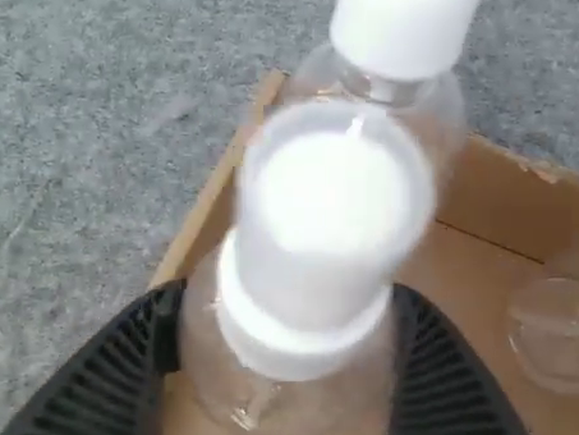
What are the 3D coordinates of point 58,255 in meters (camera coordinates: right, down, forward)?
(-0.108, 0.018, 0.268)

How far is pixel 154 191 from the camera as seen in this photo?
0.934 feet

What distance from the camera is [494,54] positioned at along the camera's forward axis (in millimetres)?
335

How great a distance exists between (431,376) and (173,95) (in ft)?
0.804

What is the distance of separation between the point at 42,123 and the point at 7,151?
0.023 metres

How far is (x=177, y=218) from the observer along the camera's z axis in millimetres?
279

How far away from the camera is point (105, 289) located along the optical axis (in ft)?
0.857

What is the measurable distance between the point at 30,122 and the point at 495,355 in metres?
0.259

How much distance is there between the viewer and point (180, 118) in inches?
12.00

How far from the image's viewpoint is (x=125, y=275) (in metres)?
0.265

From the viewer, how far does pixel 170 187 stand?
0.939ft

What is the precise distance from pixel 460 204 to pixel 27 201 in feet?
0.697

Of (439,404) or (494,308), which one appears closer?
(439,404)

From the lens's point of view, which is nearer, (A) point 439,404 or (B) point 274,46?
(A) point 439,404

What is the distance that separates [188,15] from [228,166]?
0.472 ft

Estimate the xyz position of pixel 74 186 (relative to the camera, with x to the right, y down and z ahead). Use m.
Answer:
(-0.107, -0.016, 0.284)

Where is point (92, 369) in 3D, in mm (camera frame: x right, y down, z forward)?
(-35, 27, 103)

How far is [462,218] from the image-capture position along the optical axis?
0.294m

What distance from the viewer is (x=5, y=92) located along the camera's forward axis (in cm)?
30.7

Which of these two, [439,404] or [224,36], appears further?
[224,36]
